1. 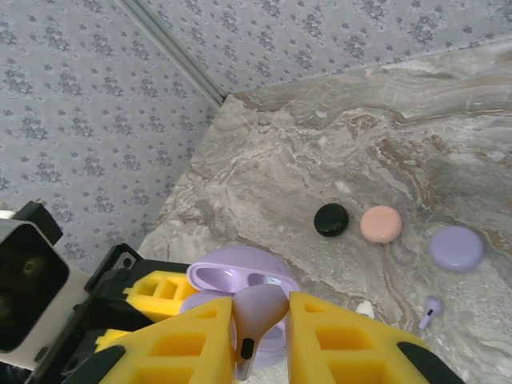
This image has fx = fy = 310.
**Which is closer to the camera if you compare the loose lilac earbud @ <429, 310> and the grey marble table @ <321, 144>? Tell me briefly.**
Going with the loose lilac earbud.

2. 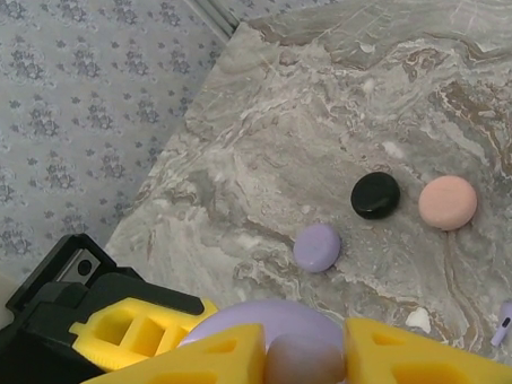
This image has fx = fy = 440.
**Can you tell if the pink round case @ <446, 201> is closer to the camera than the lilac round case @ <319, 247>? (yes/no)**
Yes.

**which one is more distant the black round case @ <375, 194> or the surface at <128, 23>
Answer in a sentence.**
That would be the surface at <128, 23>.

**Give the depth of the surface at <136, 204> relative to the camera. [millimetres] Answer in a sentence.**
That's 728 millimetres.

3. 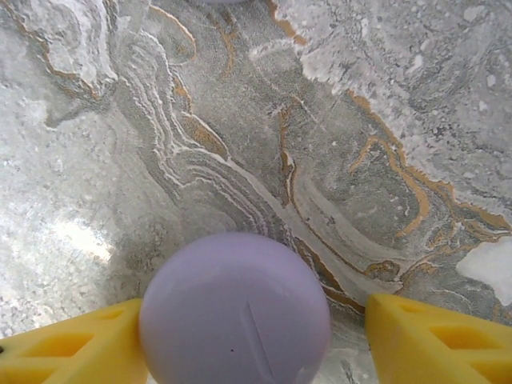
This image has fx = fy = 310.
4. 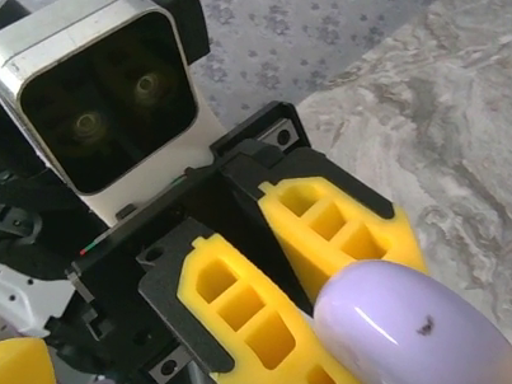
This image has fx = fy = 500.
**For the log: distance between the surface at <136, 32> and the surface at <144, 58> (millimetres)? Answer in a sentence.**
My estimate is 7 millimetres.

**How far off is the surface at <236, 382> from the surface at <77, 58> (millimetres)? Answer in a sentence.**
That's roughly 81 millimetres.

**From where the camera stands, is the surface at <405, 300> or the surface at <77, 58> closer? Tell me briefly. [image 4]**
The surface at <405, 300>, I think.

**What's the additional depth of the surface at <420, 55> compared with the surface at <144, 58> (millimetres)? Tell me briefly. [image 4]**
by 511 millimetres

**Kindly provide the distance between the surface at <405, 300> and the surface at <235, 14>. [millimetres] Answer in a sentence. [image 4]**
I get 660 millimetres.

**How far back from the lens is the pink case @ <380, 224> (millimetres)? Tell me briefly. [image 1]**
Approximately 378 millimetres.

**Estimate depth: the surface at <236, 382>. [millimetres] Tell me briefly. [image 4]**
Roughly 115 millimetres from the viewpoint.

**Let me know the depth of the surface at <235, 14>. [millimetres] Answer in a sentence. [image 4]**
That's 691 millimetres.

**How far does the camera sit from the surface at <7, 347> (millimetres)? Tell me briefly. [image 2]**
Somewhere near 142 millimetres.

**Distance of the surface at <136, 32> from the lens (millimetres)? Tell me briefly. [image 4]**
Roughly 119 millimetres from the viewpoint.

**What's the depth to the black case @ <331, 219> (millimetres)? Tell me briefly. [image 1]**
About 424 millimetres from the camera.

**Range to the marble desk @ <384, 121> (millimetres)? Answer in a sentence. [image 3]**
Its depth is about 85 millimetres.

